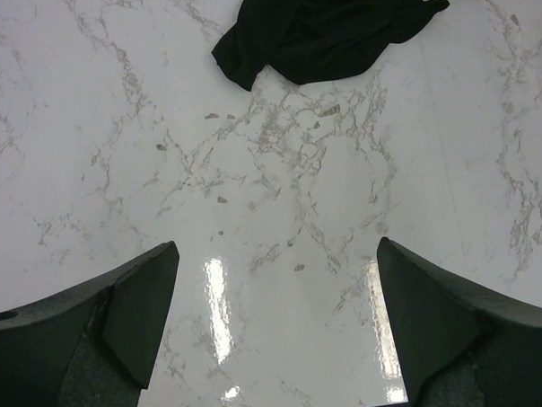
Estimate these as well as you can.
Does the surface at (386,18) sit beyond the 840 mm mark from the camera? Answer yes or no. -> no
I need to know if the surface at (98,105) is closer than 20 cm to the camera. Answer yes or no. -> no
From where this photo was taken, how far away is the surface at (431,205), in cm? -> It's roughly 35.7 cm from the lens.
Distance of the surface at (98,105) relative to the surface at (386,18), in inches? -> Looks like 12.4 in.
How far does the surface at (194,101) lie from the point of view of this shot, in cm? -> About 38.1 cm from the camera.
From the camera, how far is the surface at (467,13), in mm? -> It's 391 mm away.
